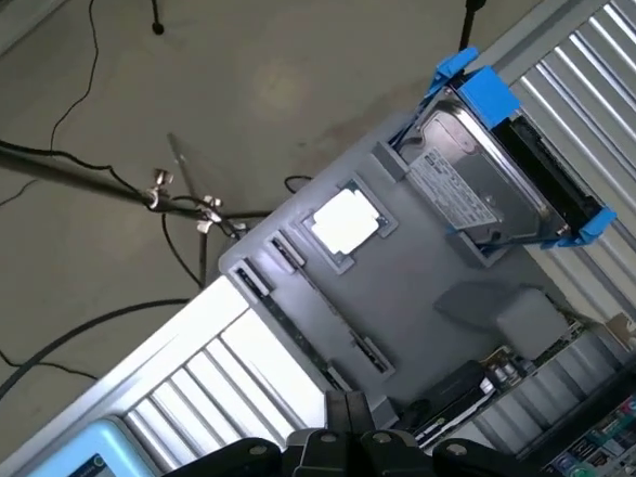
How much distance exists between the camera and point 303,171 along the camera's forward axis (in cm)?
121.3

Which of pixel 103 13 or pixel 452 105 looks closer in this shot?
pixel 452 105

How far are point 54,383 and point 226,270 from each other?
110.9 centimetres

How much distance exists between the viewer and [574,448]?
335 mm

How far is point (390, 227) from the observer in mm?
348

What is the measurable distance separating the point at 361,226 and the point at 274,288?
3.49 inches

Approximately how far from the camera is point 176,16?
1.234 meters

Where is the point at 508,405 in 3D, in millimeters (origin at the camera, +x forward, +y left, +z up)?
(361, -162, -143)

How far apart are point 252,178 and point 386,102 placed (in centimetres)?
43.9

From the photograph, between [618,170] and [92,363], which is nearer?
[618,170]

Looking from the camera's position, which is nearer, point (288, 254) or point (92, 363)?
point (288, 254)

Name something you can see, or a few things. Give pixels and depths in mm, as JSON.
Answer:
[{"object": "hard drive", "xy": [469, 183], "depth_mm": 259}, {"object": "grey tray", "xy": [419, 271], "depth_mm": 356}]

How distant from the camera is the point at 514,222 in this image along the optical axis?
245 mm

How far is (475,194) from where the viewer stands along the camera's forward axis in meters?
0.262

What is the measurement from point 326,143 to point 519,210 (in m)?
1.025

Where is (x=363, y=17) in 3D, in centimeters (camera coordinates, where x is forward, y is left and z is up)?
(124.2, -13.2, 64.1)

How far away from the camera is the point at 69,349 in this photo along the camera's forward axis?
1170mm

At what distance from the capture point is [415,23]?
4.075ft
